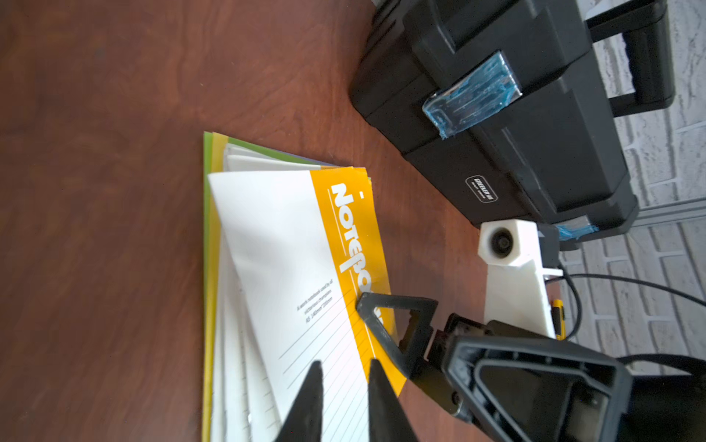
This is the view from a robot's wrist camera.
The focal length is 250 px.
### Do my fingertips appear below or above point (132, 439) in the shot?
In the shot, the fingertips are above point (132, 439).

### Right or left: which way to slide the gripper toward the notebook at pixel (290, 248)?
Left, that's it.

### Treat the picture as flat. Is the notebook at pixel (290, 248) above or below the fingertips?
In the picture, the notebook at pixel (290, 248) is above the fingertips.

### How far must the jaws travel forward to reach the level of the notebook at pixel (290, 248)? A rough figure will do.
Around 9 cm to go.

